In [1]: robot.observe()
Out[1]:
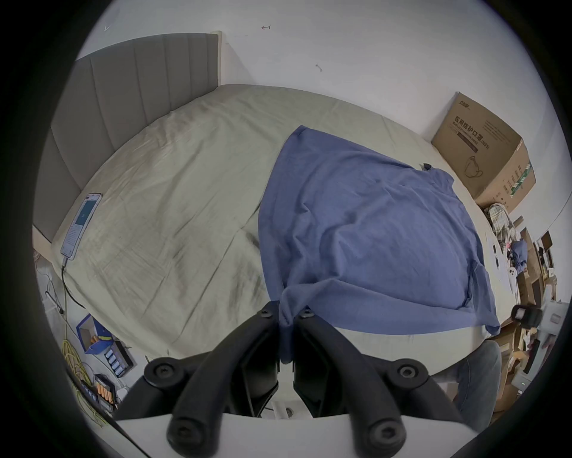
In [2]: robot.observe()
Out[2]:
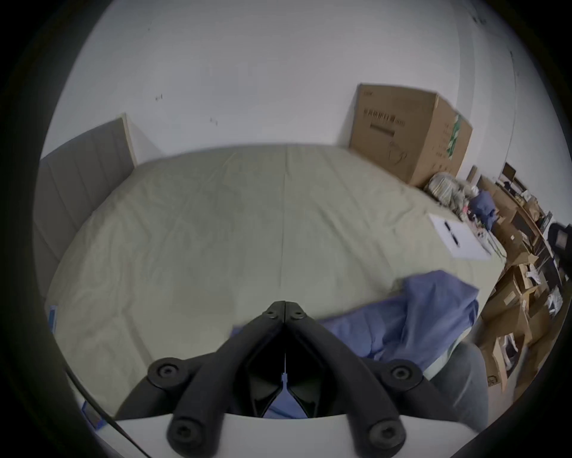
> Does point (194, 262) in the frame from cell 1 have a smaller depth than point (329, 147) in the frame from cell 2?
yep
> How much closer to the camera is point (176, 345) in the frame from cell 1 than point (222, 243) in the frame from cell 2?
22.2 centimetres
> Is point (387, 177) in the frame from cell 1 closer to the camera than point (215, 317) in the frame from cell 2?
nope
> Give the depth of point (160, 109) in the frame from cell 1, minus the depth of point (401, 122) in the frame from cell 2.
-19.4 centimetres
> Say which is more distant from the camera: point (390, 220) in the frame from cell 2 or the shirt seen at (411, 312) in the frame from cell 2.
point (390, 220) in the frame from cell 2
